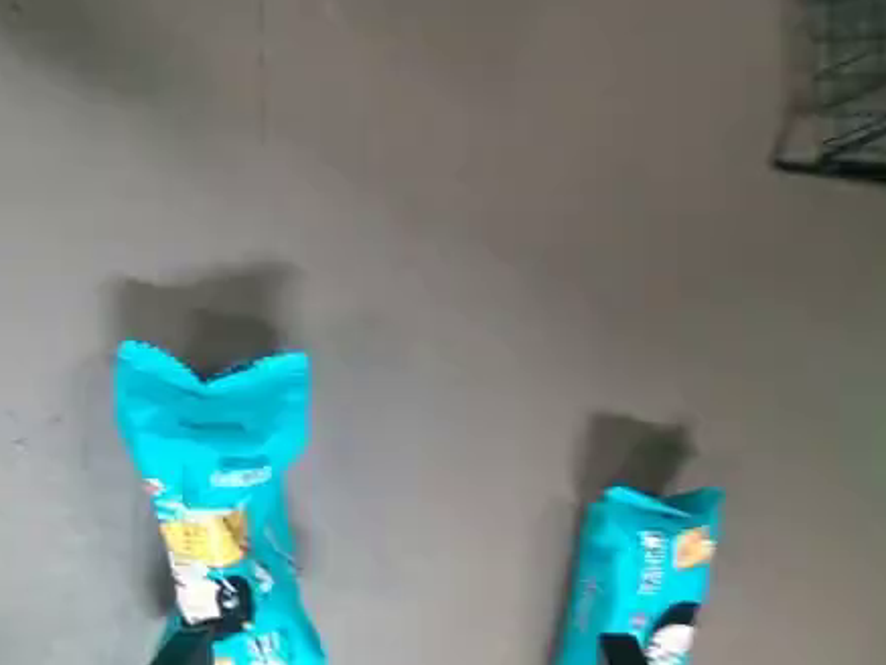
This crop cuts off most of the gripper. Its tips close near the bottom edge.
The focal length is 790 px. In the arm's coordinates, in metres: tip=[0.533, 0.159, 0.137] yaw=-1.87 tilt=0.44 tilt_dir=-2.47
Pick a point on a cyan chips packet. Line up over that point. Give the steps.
Cyan chips packet: pixel (213, 445)
Spot straight below the gripper: (293, 417)
Gap right in the image ≈ -0.029 m
Gap up in the image ≈ 0.013 m (measured parallel to the ground, though from here the point appears below the landing spot)
Image right, in the arm's axes = (cos(yaw), sin(yaw)) = (cos(-1.87), sin(-1.87)) = (-0.295, -0.956)
Image up, in the arm's axes = (-sin(yaw), cos(yaw)) = (0.956, -0.295)
Move = gap right × image right + gap up × image up = -0.029 × (-0.295, -0.956) + 0.013 × (0.956, -0.295) = (0.021, 0.024) m
Goal = tip + move = (0.533, 0.159) + (0.021, 0.024) = (0.554, 0.183) m
Length of the move = √(0.021² + 0.024²) = 0.032 m
Already lined up (within 0.02 m)? 0.032 ≥ 0.02, so no
